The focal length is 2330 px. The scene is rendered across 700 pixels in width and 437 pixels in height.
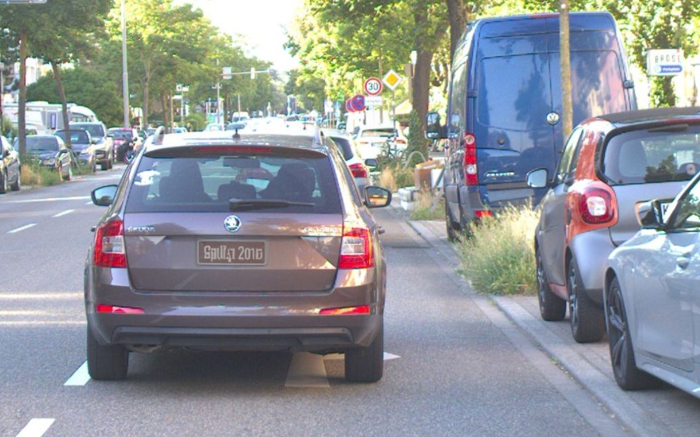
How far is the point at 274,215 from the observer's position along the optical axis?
40.7 ft

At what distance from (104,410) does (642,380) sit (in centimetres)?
292

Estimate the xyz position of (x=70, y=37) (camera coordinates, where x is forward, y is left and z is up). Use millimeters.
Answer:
(68869, 8307, 5350)

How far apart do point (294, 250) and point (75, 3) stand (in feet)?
179

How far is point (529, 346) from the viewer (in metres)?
16.3

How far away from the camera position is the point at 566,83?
24937mm

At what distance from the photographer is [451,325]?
18002mm

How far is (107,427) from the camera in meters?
11.8

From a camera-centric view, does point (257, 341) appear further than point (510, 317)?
No

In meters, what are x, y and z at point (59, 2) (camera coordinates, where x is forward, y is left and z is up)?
(61.69, 7.73, 5.71)

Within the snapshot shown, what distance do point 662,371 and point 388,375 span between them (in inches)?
62.5

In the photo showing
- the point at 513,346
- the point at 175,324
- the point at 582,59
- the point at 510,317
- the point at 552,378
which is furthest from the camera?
the point at 582,59

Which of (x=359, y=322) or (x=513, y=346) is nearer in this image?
(x=359, y=322)

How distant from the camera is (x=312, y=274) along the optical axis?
40.8 feet

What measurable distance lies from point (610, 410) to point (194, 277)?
2.38m

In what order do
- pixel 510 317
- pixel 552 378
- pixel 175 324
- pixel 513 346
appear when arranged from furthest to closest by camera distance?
pixel 510 317 → pixel 513 346 → pixel 552 378 → pixel 175 324

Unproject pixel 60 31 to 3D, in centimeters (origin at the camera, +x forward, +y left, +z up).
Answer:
(6519, 814, 521)

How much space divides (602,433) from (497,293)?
9.45m

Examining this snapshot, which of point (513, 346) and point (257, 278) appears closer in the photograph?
point (257, 278)

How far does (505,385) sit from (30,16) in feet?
181

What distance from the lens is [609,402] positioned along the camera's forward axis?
13.1 m

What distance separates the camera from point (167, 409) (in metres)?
12.5

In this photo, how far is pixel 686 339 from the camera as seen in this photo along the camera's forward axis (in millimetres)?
11709
